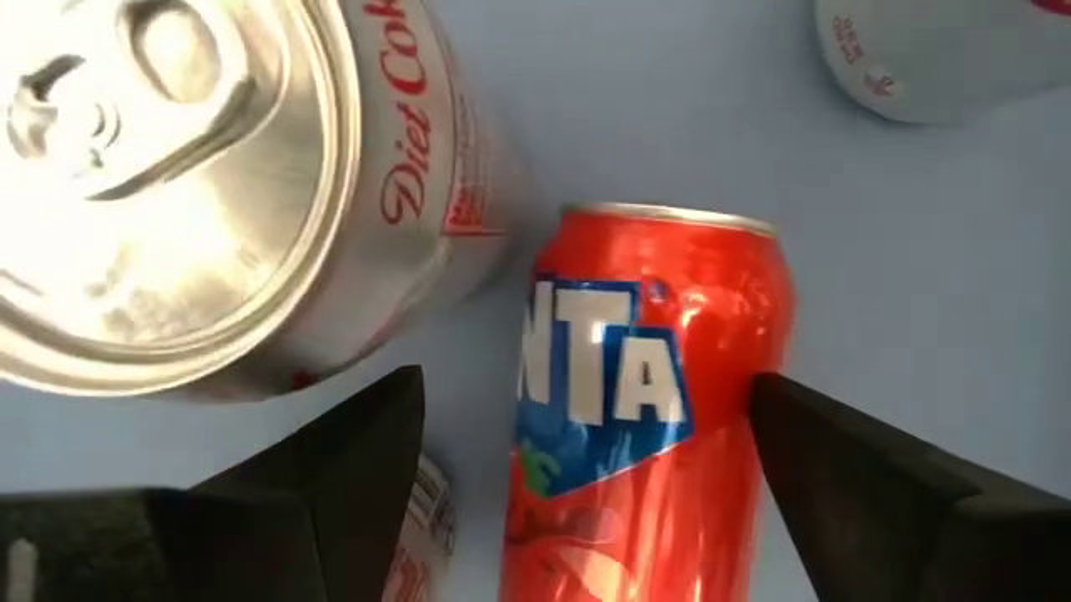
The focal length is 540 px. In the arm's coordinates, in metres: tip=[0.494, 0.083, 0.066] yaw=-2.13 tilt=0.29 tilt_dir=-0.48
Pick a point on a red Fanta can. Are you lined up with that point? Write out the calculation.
Red Fanta can: at (645, 385)
Spot straight below the gripper: (595, 396)
Gap right in the image ≈ 0.008 m
Gap up in the image ≈ 0.005 m
Image right, in the arm's axes = (cos(yaw), sin(yaw)) = (cos(-2.13), sin(-2.13)) = (-0.531, -0.848)
Image up, in the arm's axes = (-sin(yaw), cos(yaw)) = (0.848, -0.531)
Move = gap right * image right + gap up * image up = 0.008 * (-0.531, -0.848) + 0.005 * (0.848, -0.531) = (0.000, -0.009) m
Goal = tip + move = (0.494, 0.083) + (0.000, -0.009) = (0.494, 0.074) m
Length of the move = sqrt(0.000^2 + (-0.009)^2) = 0.009 m
Lined up (within 0.02 m)? 0.009 < 0.02, so yes
